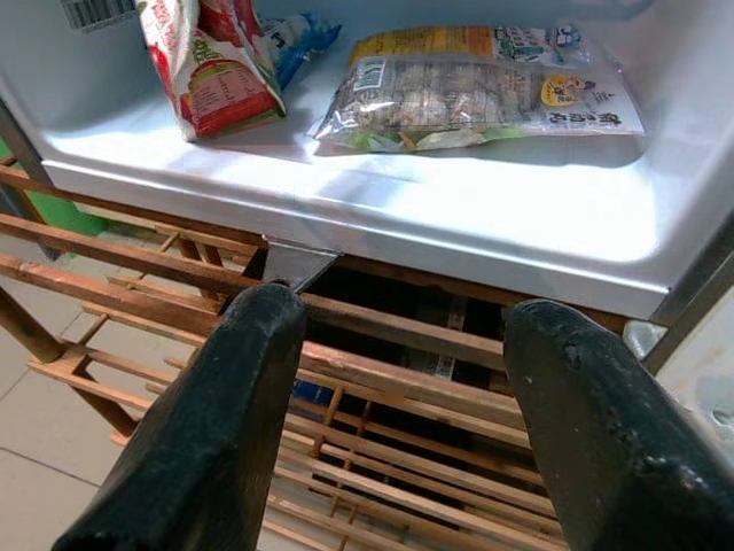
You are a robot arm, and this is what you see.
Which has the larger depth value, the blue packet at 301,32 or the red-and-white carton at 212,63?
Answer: blue packet
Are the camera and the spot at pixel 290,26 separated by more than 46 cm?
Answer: nope
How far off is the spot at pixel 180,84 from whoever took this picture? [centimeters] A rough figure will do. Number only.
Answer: 25
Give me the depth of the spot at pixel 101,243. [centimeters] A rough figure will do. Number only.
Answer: 29
